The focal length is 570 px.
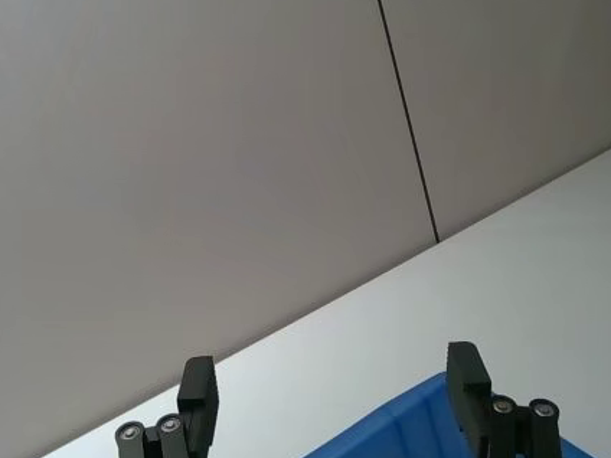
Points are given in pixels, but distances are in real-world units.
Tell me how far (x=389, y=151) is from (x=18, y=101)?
35.4 cm

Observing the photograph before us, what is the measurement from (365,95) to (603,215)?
288mm

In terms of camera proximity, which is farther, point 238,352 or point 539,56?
point 539,56

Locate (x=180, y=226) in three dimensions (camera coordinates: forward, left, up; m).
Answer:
(0.505, 0.111, 0.002)

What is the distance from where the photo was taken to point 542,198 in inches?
26.87

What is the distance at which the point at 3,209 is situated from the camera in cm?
43.4

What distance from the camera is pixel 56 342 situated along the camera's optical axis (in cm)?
47.5

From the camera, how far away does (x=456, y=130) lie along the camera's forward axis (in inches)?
24.80

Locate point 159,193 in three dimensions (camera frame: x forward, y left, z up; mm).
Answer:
(489, 127, 31)

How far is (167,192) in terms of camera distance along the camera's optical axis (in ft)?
1.62

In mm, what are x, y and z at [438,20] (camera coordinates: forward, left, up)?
(587, -142, 221)

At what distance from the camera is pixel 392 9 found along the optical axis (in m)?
0.56

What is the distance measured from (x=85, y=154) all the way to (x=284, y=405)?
0.846 ft

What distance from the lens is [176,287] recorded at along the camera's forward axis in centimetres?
51.5

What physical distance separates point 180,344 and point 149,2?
303mm

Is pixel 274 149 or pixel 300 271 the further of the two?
pixel 300 271

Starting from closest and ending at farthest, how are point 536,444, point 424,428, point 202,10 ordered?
point 536,444 < point 424,428 < point 202,10

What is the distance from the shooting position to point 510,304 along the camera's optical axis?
20.26 inches

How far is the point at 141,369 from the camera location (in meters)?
0.52

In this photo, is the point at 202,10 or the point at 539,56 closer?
the point at 202,10

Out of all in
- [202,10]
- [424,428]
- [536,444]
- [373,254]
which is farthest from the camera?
[373,254]

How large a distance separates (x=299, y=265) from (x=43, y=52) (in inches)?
11.77

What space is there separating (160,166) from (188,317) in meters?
0.14
